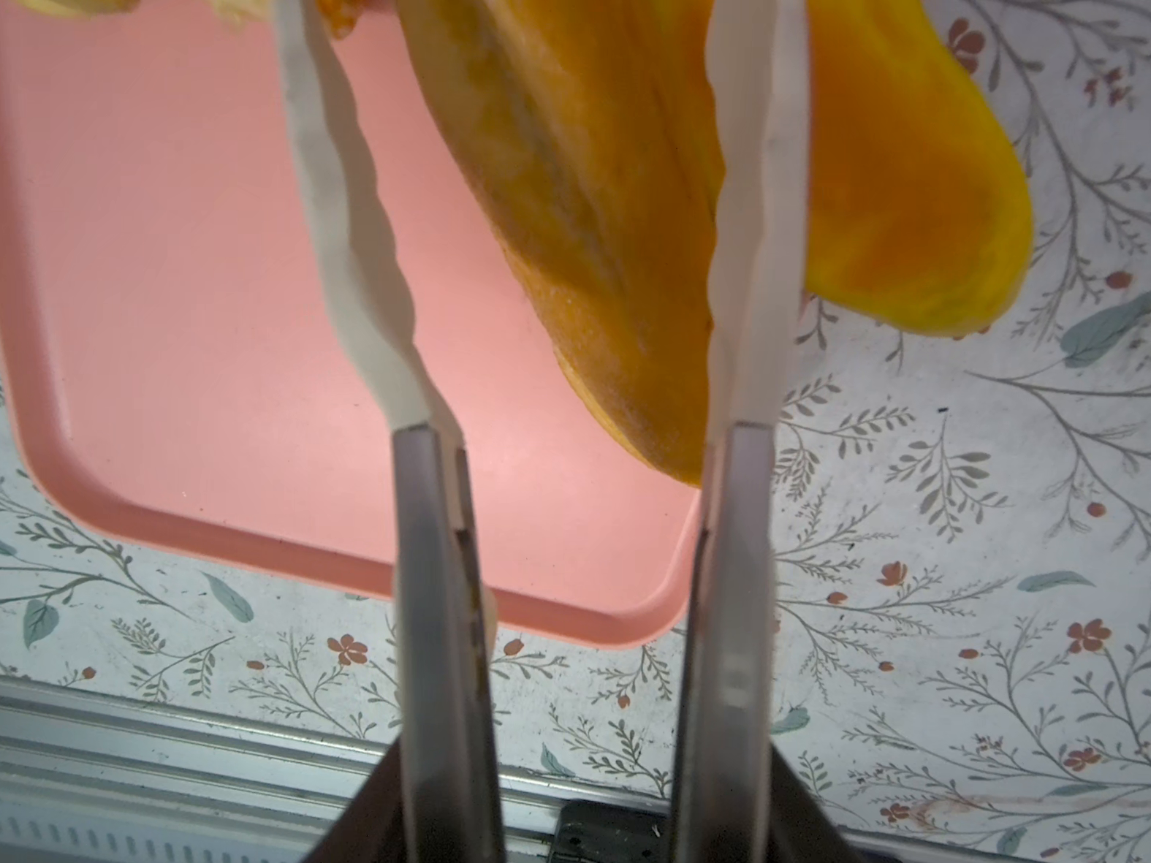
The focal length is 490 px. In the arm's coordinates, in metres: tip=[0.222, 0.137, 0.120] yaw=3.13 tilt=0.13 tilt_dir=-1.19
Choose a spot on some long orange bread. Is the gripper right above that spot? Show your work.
Long orange bread: pixel (592, 190)
Going straight down, the gripper lands at: (591, 466)
Gap right in the picture ~ 0.001 m
Gap up in the picture ~ 0.088 m
Picture right, in the arm's axes = (cos(yaw), sin(yaw)) = (cos(3.13), sin(3.13)) = (-1.000, 0.012)
Picture up, in the arm's axes = (-sin(yaw), cos(yaw)) = (-0.012, -1.000)
Move = gap right * picture right + gap up * picture up = 0.001 * (-1.000, 0.012) + 0.088 * (-0.012, -1.000) = (-0.002, -0.088) m
Goal = tip + move = (0.222, 0.137) + (-0.002, -0.088) = (0.220, 0.049) m
Distance to move = sqrt((-0.002)**2 + (-0.088)**2) = 0.088 m
Lined up (within 0.02 m)? 0.088 >= 0.02, so no
